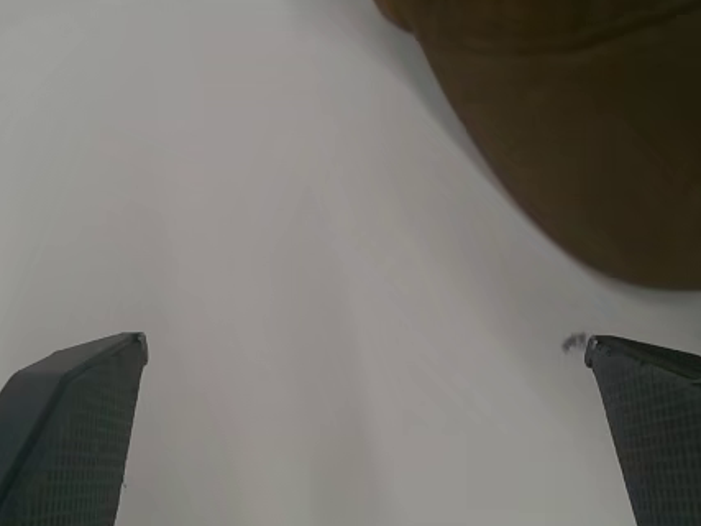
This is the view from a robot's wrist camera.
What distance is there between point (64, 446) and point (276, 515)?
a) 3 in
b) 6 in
b
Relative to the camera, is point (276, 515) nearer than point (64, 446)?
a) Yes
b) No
b
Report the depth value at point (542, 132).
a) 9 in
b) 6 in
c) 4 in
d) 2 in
a
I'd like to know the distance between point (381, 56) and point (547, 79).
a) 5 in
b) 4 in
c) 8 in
b
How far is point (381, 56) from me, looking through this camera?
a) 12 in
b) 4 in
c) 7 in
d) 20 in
a
